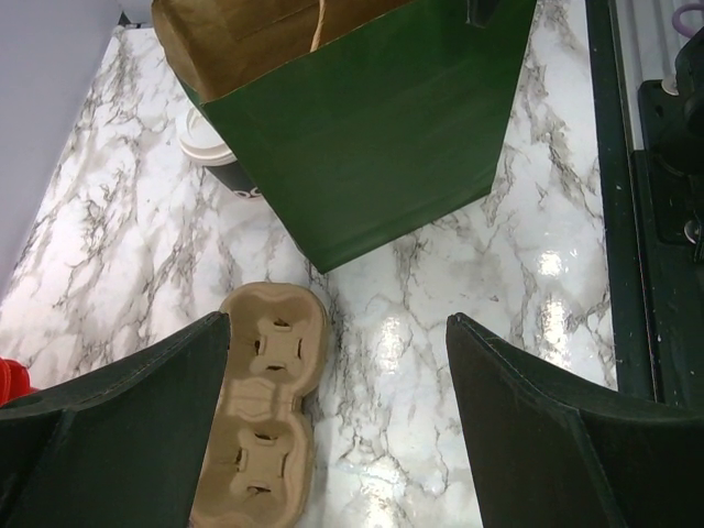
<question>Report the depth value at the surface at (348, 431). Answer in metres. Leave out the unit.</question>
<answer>0.411</answer>
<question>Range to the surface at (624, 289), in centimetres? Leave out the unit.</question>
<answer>42.0</answer>
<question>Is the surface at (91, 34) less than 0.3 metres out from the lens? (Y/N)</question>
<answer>N</answer>
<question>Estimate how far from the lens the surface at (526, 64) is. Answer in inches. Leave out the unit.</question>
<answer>20.8</answer>
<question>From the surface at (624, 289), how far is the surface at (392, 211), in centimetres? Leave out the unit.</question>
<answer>24.2</answer>
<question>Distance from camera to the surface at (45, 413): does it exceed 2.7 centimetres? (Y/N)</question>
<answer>Y</answer>
